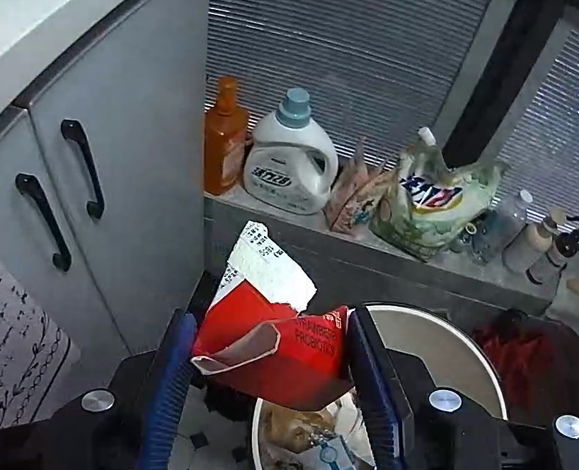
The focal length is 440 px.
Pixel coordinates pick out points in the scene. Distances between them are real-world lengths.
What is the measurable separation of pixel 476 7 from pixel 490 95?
0.153 metres

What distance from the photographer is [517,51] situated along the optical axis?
565 millimetres

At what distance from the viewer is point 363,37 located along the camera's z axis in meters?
0.653

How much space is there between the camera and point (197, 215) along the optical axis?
827 millimetres

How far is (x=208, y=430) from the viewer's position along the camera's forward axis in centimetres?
94.9

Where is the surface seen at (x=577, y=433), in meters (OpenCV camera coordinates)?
(0.053, 0.037, 0.061)

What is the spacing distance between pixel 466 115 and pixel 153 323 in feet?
2.220

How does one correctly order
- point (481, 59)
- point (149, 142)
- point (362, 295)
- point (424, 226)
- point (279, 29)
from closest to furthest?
point (149, 142), point (481, 59), point (279, 29), point (424, 226), point (362, 295)

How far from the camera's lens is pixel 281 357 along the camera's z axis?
92mm

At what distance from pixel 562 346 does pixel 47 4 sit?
4.018 feet

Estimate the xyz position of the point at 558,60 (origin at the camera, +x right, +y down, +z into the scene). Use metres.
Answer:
(0.446, -0.277, 0.572)

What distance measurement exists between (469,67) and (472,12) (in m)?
0.099

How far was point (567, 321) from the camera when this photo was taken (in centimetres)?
86.8

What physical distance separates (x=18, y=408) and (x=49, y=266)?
0.131 meters

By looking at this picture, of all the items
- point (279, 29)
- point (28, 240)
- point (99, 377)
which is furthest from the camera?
point (279, 29)

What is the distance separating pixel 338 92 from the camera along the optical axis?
0.749m

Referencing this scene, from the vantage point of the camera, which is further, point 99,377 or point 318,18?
point 318,18

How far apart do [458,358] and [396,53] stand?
496mm

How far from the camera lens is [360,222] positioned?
2.715 feet

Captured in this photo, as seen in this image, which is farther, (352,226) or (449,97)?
(352,226)

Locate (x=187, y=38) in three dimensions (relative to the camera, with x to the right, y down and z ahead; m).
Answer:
(-0.122, -0.238, 0.479)

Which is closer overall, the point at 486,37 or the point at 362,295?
the point at 486,37

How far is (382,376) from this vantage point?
3.35 inches
